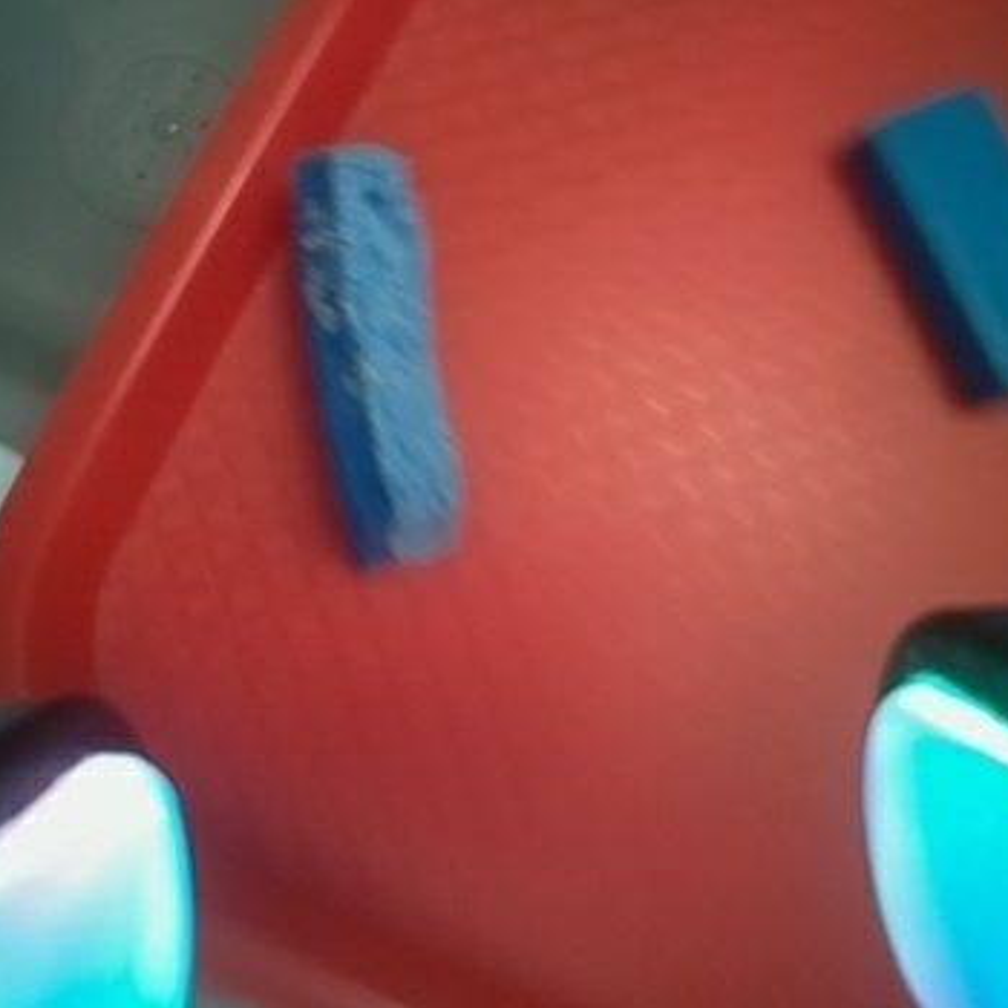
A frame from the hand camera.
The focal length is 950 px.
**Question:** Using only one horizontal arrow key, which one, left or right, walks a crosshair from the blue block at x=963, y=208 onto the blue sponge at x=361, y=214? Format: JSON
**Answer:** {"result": "left"}

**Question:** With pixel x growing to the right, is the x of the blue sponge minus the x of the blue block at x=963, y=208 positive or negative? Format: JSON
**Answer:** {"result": "negative"}

